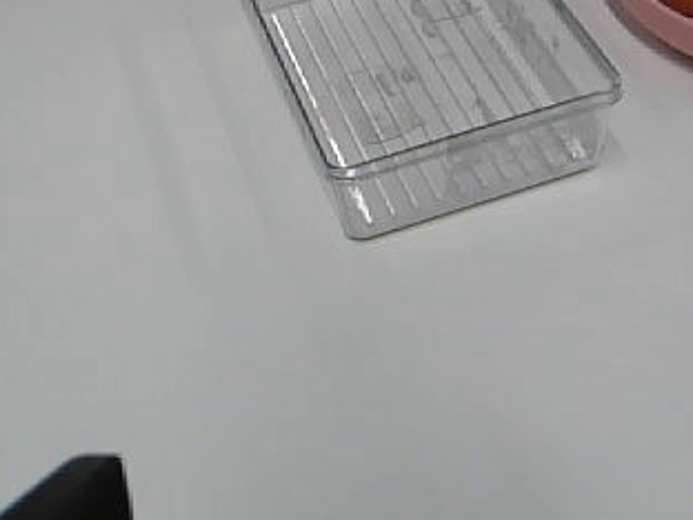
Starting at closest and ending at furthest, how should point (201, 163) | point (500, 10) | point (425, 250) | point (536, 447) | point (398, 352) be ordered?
point (536, 447), point (398, 352), point (425, 250), point (201, 163), point (500, 10)

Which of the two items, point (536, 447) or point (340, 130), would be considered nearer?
point (536, 447)

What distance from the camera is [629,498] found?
385 mm

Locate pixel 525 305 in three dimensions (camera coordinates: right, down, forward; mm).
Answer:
(73, 19, 445)

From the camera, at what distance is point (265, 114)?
21.06 inches

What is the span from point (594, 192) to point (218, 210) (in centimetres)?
16.8

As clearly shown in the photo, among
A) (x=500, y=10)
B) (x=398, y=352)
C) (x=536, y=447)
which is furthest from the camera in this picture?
(x=500, y=10)

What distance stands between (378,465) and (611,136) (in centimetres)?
20.0

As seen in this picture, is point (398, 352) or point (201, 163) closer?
point (398, 352)

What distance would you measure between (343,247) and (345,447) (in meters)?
0.10

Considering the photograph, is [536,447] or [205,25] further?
[205,25]

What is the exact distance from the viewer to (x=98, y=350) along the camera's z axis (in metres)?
0.45

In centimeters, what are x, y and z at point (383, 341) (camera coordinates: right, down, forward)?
(1.5, 3.3, 44.0)

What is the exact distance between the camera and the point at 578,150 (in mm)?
475

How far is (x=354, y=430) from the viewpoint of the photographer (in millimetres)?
415

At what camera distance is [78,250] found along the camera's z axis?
1.602 feet

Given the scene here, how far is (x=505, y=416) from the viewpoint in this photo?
0.41 metres

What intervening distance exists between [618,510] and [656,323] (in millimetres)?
85

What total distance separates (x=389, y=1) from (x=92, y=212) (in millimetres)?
198

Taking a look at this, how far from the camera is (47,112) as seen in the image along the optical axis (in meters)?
0.55

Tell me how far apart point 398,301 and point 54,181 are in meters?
0.18

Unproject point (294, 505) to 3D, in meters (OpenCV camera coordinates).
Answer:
(-0.018, 0.088, 0.397)

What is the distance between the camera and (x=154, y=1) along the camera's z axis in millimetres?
601
